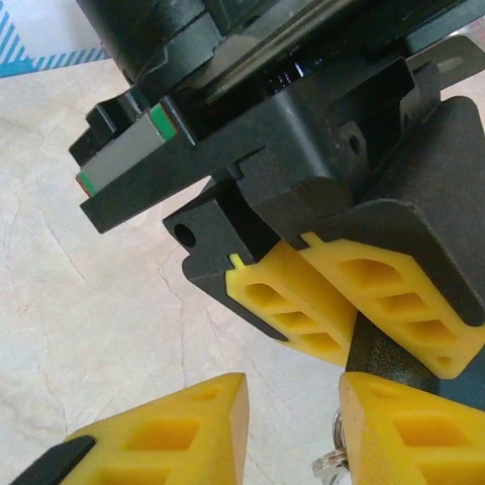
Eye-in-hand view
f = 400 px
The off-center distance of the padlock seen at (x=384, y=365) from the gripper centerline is 0.8 inches right.
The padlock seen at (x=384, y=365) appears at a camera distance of 3.7 inches.
